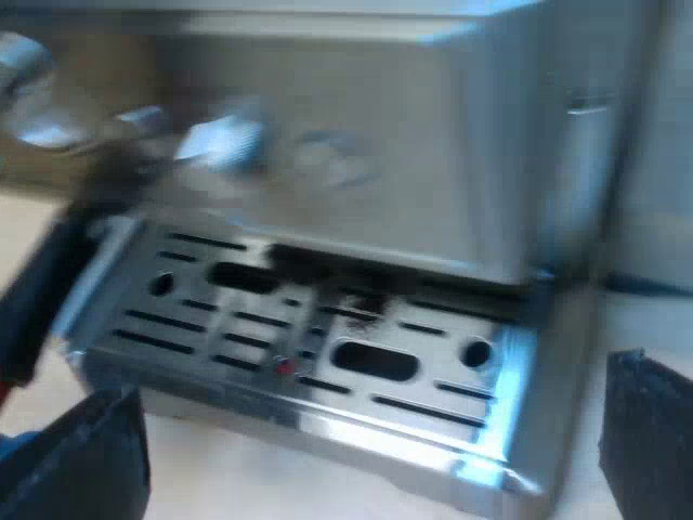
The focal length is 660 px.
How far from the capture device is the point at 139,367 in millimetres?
430

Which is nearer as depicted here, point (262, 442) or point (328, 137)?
point (328, 137)

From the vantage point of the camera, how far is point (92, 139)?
0.720 feet

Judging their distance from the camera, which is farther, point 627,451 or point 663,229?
point 663,229

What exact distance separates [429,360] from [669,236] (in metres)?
0.153

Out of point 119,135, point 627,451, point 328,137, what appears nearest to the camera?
point 627,451

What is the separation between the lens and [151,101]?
0.627 ft

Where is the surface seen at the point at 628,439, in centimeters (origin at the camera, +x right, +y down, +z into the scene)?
(4.0, 2.5, 9.9)

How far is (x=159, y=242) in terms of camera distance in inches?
19.02

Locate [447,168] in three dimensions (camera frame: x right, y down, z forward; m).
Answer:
(0.023, -0.026, 0.164)

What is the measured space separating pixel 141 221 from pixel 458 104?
15.76 inches

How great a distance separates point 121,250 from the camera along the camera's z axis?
494mm

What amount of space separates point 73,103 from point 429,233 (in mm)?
119

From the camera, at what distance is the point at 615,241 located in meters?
0.397

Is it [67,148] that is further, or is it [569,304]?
[569,304]

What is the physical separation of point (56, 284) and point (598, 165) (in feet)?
0.846

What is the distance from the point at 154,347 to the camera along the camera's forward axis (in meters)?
0.433

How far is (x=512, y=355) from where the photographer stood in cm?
36.4

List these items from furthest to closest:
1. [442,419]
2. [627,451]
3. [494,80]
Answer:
1. [442,419]
2. [494,80]
3. [627,451]

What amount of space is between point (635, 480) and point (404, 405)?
271mm

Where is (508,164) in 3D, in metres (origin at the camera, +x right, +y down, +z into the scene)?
(0.038, -0.027, 0.166)

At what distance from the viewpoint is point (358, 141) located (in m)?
0.168

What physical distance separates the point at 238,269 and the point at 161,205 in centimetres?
21.6
